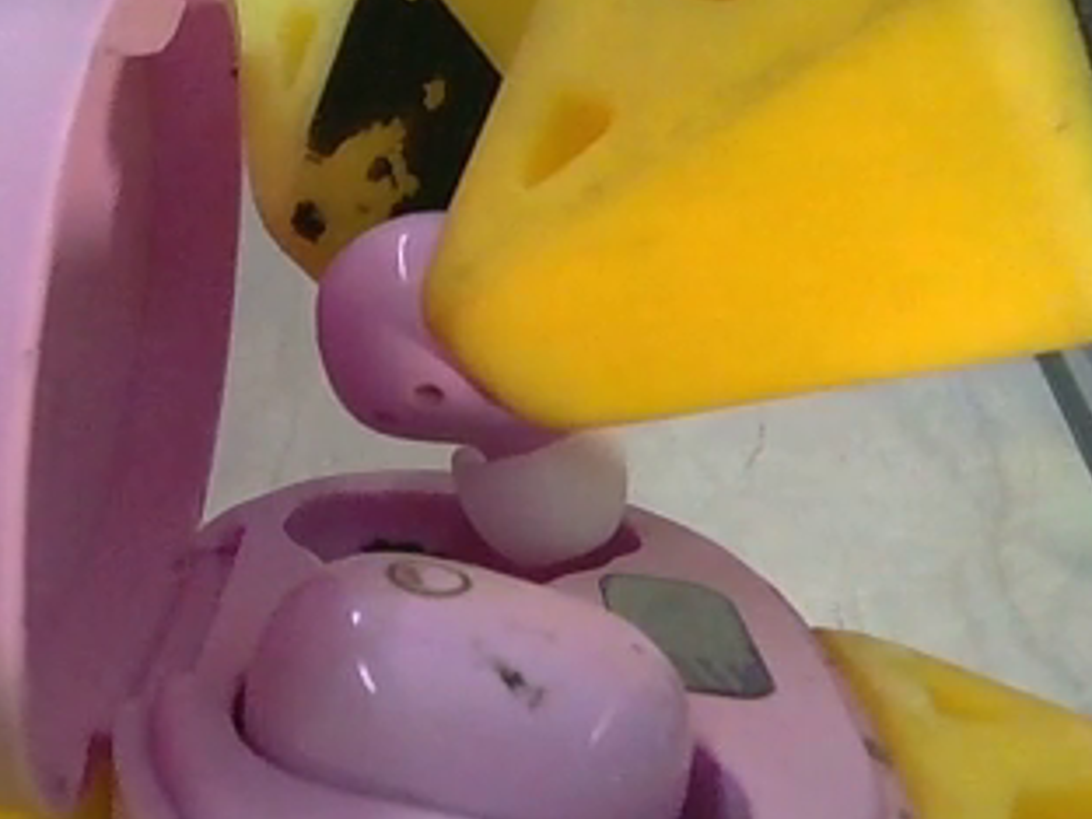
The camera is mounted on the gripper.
Input: Roughly how long would you say the seated earbud at x=463, y=715 is? Give it in mm.
Output: It measures roughly 20 millimeters.
Input: Nearer to camera: the seated earbud at x=463, y=715, or the held earbud at x=404, y=348?
Output: The seated earbud is nearer.
Input: Taking depth into account, what's the distance between the held earbud at x=404, y=348 and the lid at x=29, y=386? Give it in mm.
Output: 35 millimeters or so.
